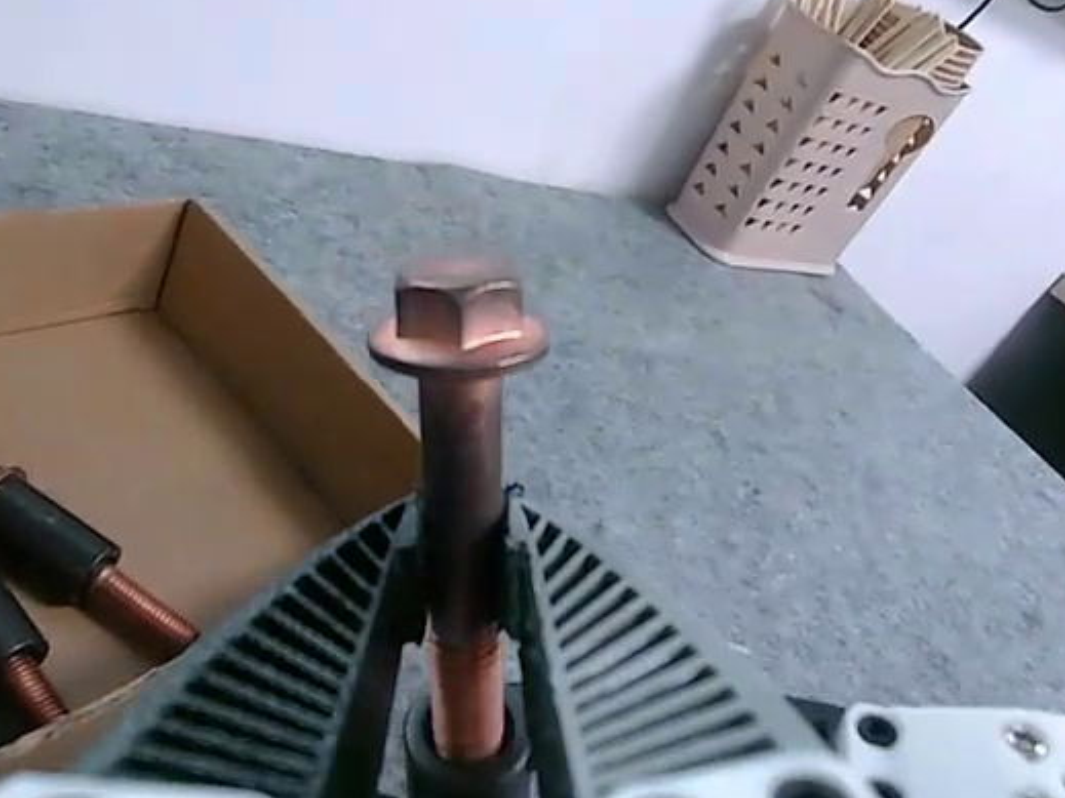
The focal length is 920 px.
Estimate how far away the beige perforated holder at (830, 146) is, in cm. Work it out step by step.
Real size ≈ 15.1 cm
Edges: (752, 265), (869, 58)
Size in pixels = √((869 − 752)² + (265 − 58)²) = 238 px
Depth = focal length × real size / size in pixels = 920 × 15.1 / 238 = 58.4 cm
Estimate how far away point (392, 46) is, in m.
0.49
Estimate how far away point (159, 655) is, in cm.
25.4
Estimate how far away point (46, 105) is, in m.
0.43
